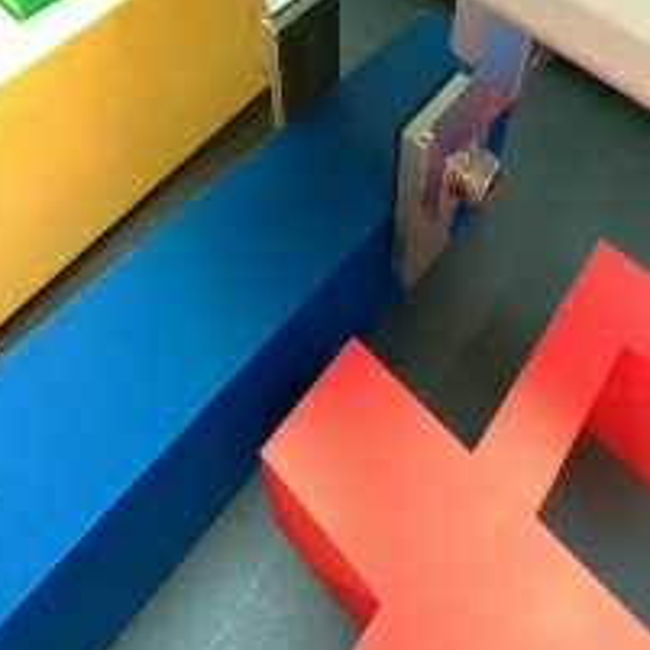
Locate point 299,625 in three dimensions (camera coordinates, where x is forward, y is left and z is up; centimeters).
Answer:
(11.9, 0.6, -5.3)

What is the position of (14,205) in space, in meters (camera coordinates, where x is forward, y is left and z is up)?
(0.138, 0.085, 0.025)

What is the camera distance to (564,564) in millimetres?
96

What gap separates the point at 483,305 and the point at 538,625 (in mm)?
82

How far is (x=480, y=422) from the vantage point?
142 mm

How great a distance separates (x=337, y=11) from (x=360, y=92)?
19 millimetres

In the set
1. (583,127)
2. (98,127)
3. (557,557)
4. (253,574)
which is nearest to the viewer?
(557,557)

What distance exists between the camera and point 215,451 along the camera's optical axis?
11.9cm

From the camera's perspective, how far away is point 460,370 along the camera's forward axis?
149 mm

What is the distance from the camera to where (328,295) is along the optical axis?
0.126 meters

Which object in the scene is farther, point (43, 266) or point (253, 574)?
point (43, 266)

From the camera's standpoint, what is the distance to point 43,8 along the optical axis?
135mm

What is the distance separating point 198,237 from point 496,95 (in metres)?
0.076

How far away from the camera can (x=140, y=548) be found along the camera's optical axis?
11.3cm

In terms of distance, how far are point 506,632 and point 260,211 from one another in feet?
0.298

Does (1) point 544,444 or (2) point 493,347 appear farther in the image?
(2) point 493,347

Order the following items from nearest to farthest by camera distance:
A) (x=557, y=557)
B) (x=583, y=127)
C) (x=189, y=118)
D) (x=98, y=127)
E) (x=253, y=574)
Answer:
(x=557, y=557) → (x=253, y=574) → (x=98, y=127) → (x=189, y=118) → (x=583, y=127)

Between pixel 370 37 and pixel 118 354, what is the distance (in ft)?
0.535

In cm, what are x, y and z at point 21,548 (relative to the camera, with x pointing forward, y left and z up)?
(9.4, 5.6, -3.1)

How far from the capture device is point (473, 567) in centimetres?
9.6

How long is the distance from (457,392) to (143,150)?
11.5 centimetres

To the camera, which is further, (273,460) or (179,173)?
(179,173)

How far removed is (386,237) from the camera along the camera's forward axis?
0.137 m
